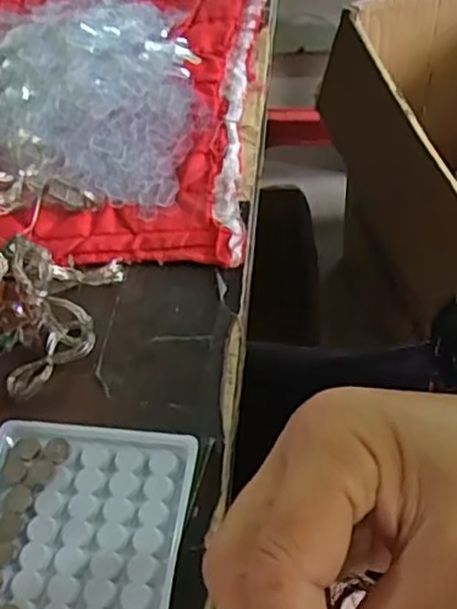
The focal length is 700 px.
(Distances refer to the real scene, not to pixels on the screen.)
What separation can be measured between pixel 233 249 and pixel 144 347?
7.1 centimetres

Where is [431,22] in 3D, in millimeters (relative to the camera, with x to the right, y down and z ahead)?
(253, -351, 858)

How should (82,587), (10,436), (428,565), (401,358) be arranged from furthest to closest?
(401,358) → (10,436) → (82,587) → (428,565)

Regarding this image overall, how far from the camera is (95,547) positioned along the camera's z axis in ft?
1.011

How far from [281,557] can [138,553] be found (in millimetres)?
154

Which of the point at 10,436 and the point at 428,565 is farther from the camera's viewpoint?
the point at 10,436

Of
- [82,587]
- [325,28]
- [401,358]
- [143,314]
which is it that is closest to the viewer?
[82,587]

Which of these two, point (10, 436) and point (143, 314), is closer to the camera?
point (10, 436)

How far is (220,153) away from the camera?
413mm

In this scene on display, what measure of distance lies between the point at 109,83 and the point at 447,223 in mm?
373

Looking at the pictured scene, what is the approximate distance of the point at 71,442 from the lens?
0.333 meters

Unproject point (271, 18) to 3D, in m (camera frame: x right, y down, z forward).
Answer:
(0.030, -0.196, 0.482)

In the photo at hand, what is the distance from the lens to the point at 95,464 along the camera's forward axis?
0.327m

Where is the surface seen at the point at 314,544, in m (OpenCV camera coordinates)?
(0.021, 0.059, 0.168)

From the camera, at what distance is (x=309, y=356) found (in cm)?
46.7

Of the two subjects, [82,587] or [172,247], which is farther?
[172,247]

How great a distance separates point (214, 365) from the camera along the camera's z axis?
35.3 cm

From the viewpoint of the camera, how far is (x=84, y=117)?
423mm

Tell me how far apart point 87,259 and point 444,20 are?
673 millimetres

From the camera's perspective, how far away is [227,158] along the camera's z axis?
411 mm

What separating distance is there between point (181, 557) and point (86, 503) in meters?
0.049

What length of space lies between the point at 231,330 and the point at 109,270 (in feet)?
0.233

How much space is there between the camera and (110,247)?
38.9 centimetres
